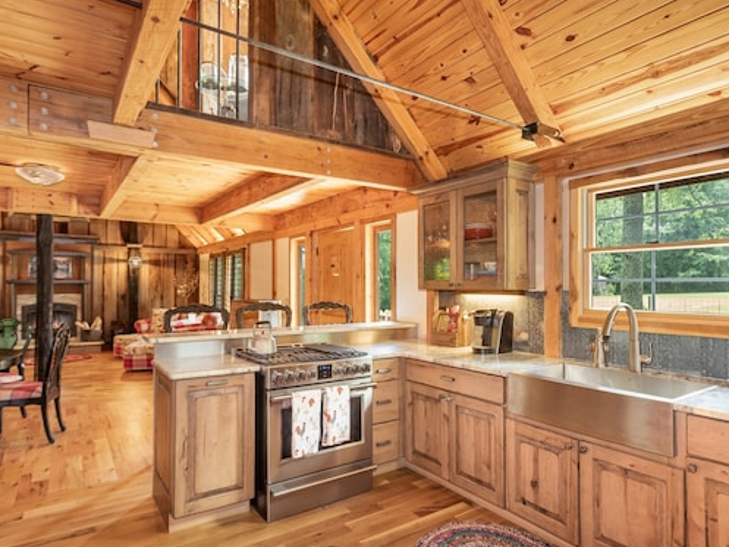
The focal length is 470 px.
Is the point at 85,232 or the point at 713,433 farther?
the point at 85,232

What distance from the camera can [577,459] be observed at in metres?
2.32

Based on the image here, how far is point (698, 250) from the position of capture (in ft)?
8.70

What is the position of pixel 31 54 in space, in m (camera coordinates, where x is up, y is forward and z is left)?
(1.14, 2.55, 1.74)

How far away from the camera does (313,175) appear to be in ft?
12.1

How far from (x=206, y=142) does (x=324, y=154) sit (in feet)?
3.03

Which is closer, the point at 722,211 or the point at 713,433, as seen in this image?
the point at 713,433

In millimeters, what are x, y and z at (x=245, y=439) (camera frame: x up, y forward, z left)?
(-990, 2799, 706)

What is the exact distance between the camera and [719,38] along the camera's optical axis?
7.32ft

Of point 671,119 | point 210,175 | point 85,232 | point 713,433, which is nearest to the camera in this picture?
point 713,433

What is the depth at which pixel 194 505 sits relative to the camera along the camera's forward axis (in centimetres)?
266

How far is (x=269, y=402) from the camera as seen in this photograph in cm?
276

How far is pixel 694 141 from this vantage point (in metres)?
2.50

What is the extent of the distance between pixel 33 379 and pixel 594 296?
24.6ft

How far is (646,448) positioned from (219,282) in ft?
30.1

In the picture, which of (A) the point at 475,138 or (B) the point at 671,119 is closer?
(B) the point at 671,119

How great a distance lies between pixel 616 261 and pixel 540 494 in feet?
5.14

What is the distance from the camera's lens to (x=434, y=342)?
12.7ft

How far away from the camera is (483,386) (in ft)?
9.35

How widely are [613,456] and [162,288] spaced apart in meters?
10.3

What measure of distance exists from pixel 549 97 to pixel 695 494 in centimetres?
232

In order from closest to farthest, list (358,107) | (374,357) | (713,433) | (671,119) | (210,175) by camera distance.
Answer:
(713,433)
(671,119)
(374,357)
(358,107)
(210,175)

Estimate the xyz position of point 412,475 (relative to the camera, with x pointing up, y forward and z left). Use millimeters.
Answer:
(-1466, 3346, -352)
